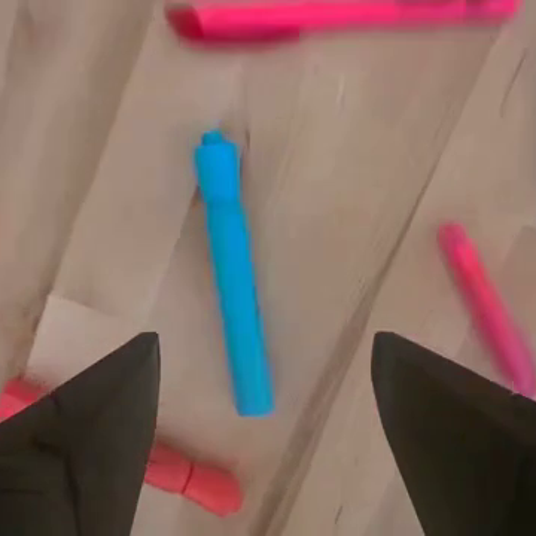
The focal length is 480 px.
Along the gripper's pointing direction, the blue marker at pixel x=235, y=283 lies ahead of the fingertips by 9.1cm.
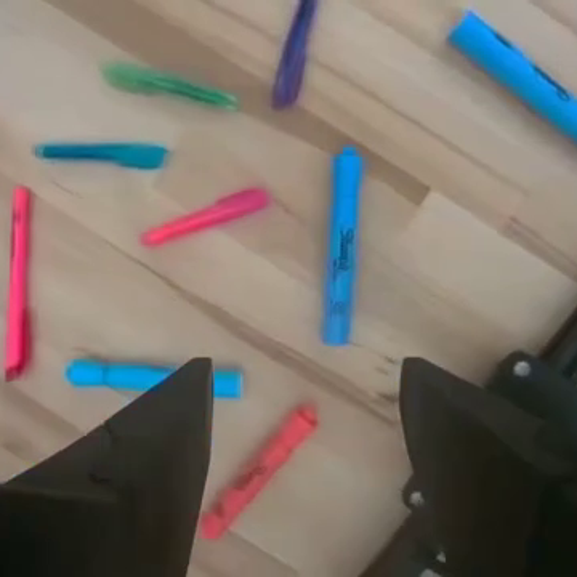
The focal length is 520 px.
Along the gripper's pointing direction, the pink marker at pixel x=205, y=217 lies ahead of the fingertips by 23.2cm.
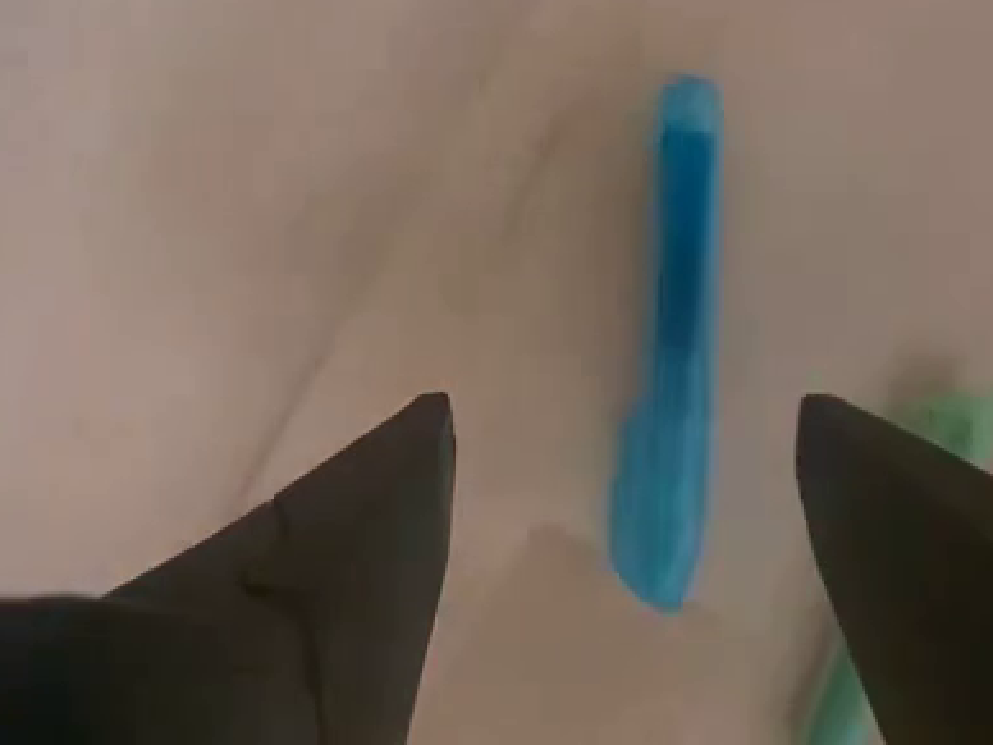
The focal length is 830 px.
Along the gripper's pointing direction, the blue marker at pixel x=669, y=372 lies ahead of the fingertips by 3.2cm.
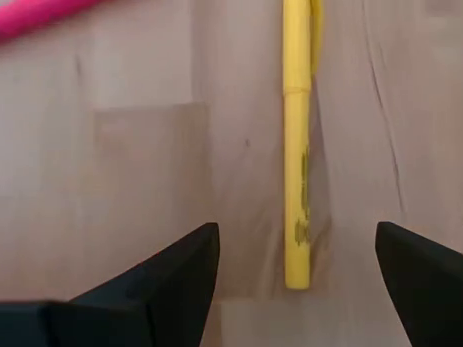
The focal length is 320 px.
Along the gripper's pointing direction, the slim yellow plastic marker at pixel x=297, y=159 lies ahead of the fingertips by 2.5cm.
